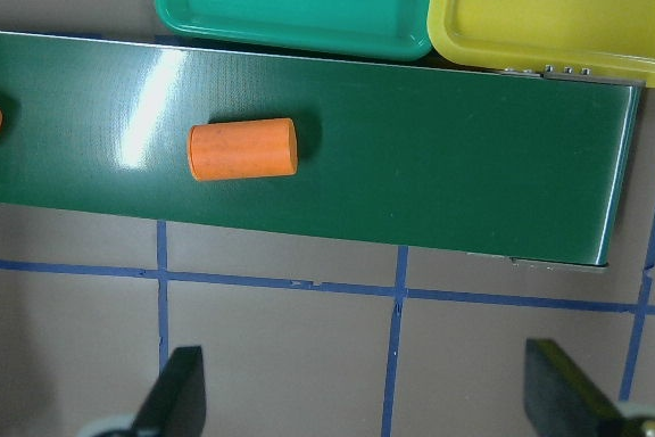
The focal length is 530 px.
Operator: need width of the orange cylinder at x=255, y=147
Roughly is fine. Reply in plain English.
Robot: Measured across, the orange cylinder at x=255, y=147 comes to 44 millimetres.
